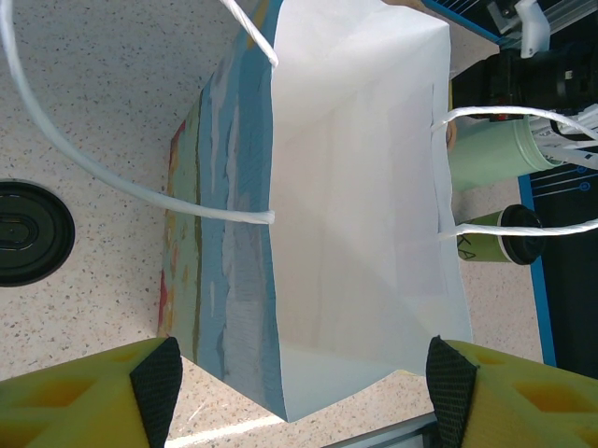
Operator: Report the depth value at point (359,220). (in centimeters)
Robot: around 27.2 cm
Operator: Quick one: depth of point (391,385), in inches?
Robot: around 19.5 in
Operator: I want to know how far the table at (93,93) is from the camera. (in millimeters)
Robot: around 361 mm
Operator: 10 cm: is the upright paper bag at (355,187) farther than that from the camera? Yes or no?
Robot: yes
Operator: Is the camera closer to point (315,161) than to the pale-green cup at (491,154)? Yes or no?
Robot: yes
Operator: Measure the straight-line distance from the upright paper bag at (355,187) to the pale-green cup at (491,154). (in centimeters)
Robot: around 37.1 cm
